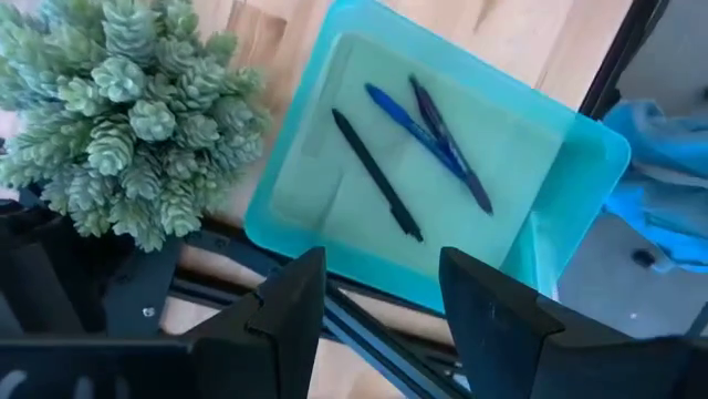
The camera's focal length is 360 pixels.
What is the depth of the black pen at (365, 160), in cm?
33.7
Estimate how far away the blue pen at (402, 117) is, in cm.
32.3
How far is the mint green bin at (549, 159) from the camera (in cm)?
31.3
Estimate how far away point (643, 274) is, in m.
1.459
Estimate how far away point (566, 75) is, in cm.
32.6
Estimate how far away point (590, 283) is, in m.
1.447
